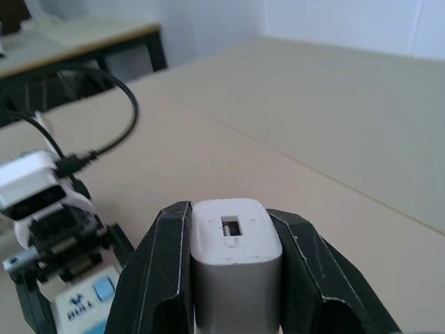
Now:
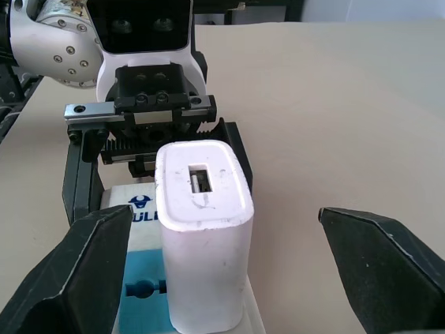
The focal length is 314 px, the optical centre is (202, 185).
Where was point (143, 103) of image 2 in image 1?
[54, 241]
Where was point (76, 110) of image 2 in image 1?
[11, 262]
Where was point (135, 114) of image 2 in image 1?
[51, 248]
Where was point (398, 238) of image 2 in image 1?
on the gripper
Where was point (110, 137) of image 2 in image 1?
[41, 266]
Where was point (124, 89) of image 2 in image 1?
[38, 237]
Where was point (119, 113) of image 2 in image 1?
[41, 252]
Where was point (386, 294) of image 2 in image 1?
on the gripper
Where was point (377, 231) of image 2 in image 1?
on the gripper
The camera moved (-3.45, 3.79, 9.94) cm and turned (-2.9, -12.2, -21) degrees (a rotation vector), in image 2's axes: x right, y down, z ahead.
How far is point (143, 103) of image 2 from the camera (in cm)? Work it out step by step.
Match in image 1: (54, 241)
Lens distortion: small
Without the rotation = (54, 241) rotated by (2.9, 12.2, 21) degrees = (122, 181)
Shift in y = 181 - 103 = 78 px
Pixels from centre = 181 - 185 = -4 px
Depth = (focal length · move down - pixels from centre · move ahead) / shift = (314 · 3.79 - (-4) · 9.94) / 78 = (1190.06 - (-39.76)) / 78 = 1229.82 / 78 = 15.8 cm
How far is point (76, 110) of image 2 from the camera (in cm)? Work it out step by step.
Match in image 1: (11, 262)
Lens distortion: small
Without the rotation = (11, 262) rotated by (2.9, 12.2, 21) degrees = (83, 185)
Shift in y = 185 - 110 = 75 px
Pixels from centre = 185 - 185 = 0 px
Depth = (focal length · move down - pixels from centre · move ahead) / shift = (314 · 3.79 - 0 · 9.94) / 75 = (1190.06 - 0) / 75 = 1190.06 / 75 = 15.9 cm
